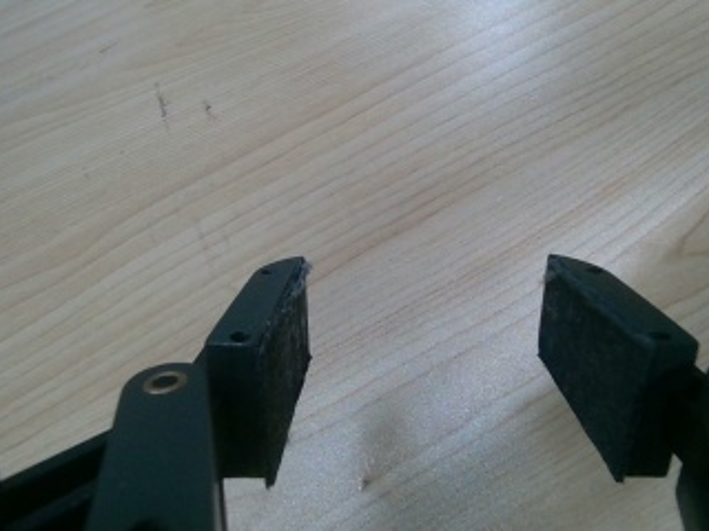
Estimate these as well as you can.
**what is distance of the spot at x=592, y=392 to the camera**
Estimated at 82 millimetres.

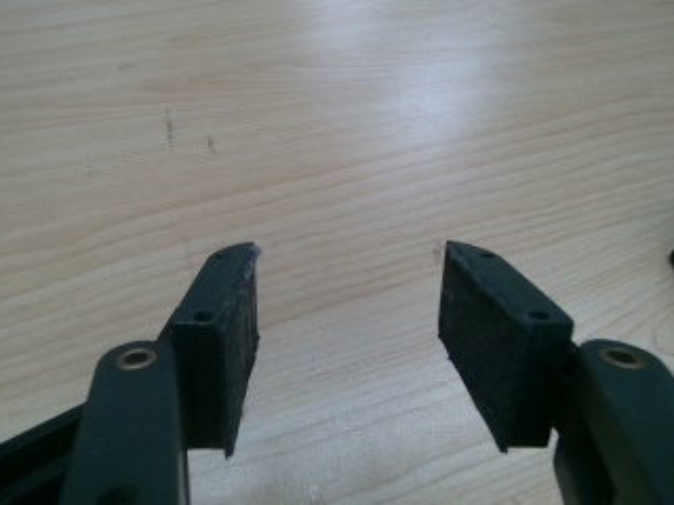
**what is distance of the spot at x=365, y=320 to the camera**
Estimated at 183 millimetres.

